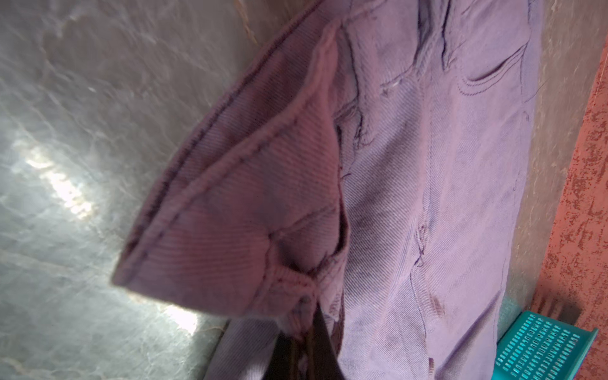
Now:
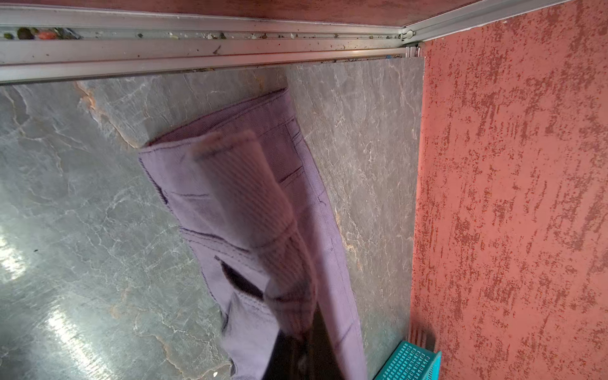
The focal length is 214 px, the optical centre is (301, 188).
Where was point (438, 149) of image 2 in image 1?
out of view
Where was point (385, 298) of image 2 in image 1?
[518, 258]
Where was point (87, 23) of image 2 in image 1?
out of view
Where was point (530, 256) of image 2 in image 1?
out of view
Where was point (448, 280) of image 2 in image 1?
out of view
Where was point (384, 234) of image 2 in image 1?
[538, 161]
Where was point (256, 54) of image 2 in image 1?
out of view
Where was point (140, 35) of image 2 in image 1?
out of view
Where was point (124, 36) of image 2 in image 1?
out of view
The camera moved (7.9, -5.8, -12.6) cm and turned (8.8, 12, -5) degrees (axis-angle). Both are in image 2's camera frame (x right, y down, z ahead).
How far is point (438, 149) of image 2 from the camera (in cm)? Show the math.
Match in image 1: out of view, so can't triangulate
Estimated depth ≈ 52.3 cm
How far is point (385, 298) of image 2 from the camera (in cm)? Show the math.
Match in image 1: (518, 258)
Lens distortion: small, but non-square pixels can throw off triangulation
Estimated depth ≈ 58.0 cm
